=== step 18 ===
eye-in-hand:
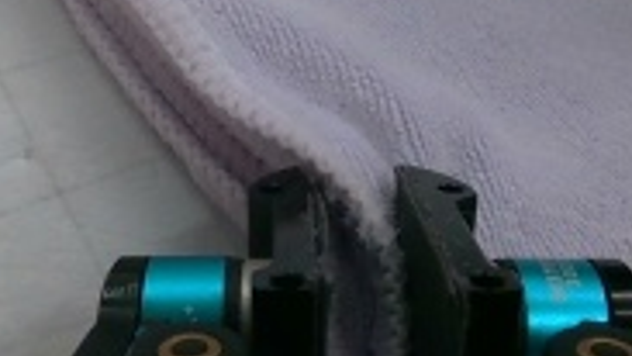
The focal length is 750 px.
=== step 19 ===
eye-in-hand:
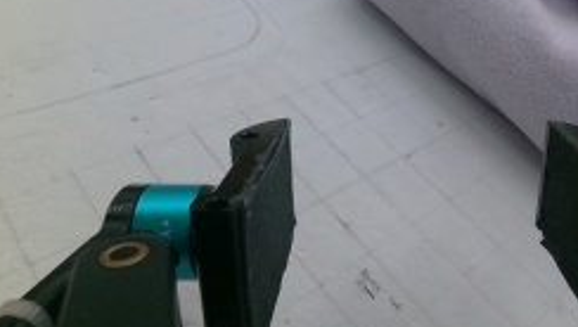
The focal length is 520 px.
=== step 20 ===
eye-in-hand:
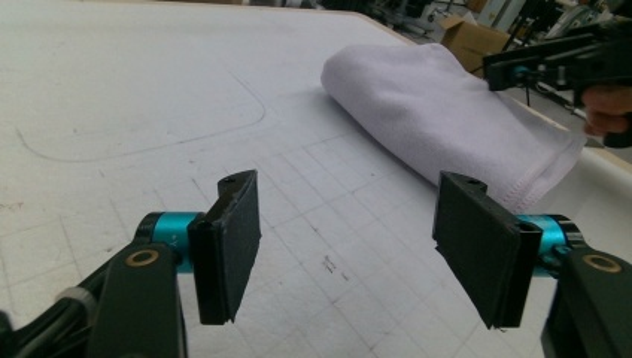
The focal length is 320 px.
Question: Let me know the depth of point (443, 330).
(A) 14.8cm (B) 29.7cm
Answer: (A)

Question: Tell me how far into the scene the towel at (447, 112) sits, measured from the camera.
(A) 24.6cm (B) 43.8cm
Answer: (A)

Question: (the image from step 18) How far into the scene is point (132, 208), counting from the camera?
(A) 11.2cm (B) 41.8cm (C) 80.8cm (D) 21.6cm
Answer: (A)

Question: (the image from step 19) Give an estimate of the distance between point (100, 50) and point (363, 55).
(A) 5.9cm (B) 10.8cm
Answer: (B)

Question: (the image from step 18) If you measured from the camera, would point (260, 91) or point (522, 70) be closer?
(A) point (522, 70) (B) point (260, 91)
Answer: (B)

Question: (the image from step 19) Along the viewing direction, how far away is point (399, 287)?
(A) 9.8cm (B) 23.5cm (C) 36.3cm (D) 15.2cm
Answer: (D)

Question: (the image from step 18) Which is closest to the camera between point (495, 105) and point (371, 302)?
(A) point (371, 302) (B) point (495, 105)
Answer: (A)

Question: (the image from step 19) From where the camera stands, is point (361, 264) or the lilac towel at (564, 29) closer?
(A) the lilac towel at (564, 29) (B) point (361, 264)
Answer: (B)

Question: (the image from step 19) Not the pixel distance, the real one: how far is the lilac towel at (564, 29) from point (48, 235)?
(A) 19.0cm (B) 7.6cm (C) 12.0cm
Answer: (A)

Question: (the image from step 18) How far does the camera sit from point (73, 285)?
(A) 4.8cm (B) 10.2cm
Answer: (B)

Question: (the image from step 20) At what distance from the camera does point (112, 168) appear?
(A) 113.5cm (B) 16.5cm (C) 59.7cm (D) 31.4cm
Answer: (B)

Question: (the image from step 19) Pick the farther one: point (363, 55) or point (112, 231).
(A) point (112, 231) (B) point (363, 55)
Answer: (B)

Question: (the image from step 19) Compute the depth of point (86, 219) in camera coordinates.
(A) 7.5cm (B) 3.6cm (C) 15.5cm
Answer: (C)

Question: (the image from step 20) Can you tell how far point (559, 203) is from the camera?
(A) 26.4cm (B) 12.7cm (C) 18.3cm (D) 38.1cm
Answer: (A)

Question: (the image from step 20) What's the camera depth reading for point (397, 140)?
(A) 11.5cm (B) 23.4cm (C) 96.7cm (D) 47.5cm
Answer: (B)

